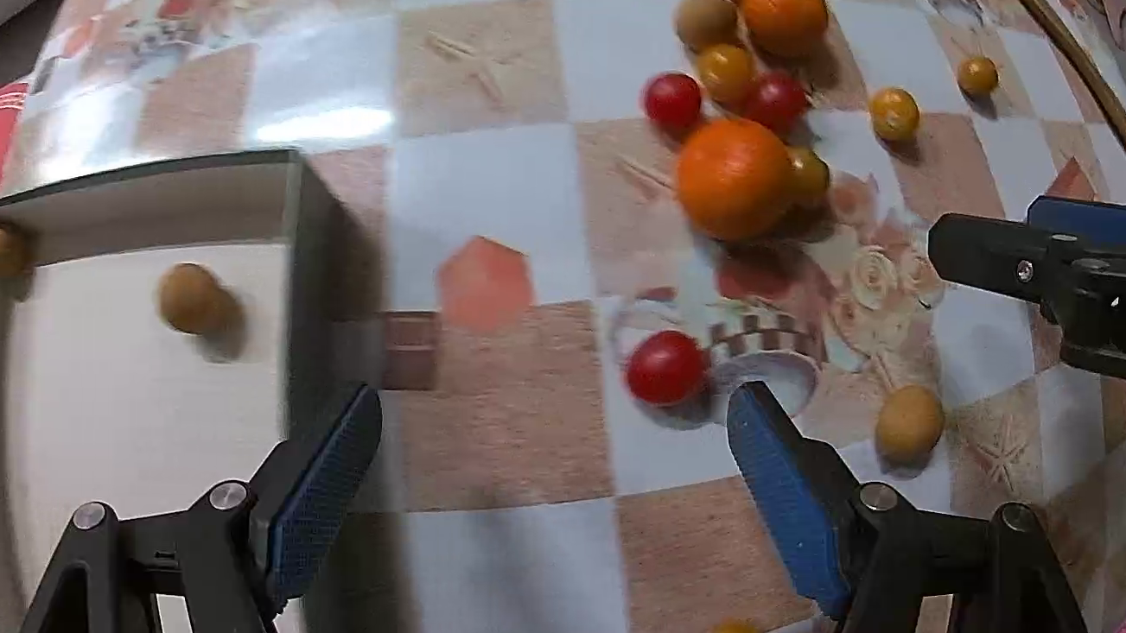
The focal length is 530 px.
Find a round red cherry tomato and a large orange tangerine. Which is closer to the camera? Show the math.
Round red cherry tomato: pixel (775, 104), depth ≈ 17.3 cm
Large orange tangerine: pixel (732, 163), depth ≈ 14.8 cm
Compare the depths: 14.8 < 17.3
Answer: large orange tangerine
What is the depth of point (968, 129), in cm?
19.2
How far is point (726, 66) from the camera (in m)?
0.176
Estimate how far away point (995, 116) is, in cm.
19.5
